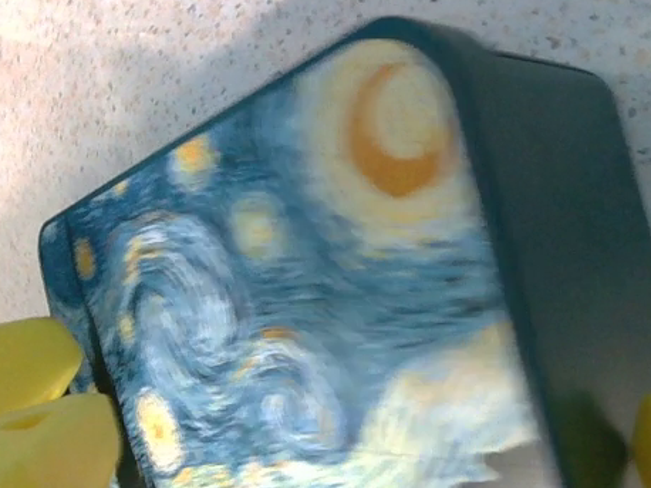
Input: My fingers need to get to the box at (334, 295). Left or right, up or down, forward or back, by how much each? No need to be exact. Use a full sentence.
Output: The box at (334, 295) is 7mm to the left, 18mm up and 11mm forward.
